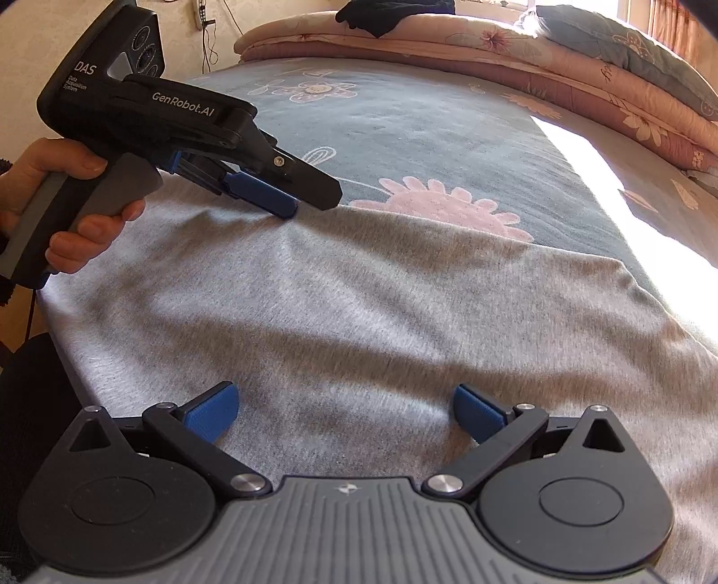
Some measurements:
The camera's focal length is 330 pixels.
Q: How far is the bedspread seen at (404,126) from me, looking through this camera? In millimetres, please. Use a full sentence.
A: The bedspread seen at (404,126) is at a depth of 396 millimeters.
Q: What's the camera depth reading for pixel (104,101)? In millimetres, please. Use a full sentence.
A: Relative to the camera, pixel (104,101) sits at a depth of 107 millimeters.
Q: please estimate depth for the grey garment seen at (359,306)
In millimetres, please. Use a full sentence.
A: The estimated depth of the grey garment seen at (359,306) from the camera is 186 millimeters.
